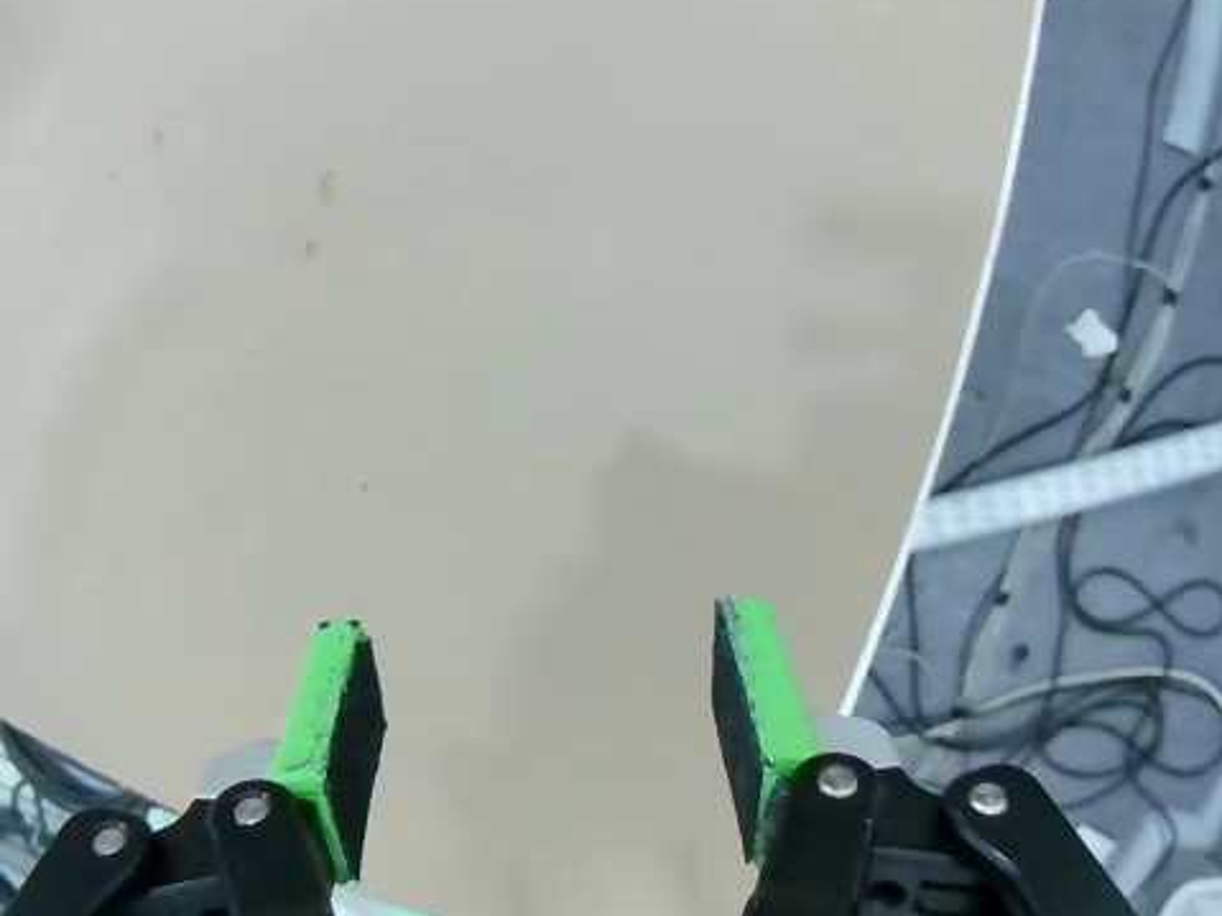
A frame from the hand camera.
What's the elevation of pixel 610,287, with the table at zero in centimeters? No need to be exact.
0
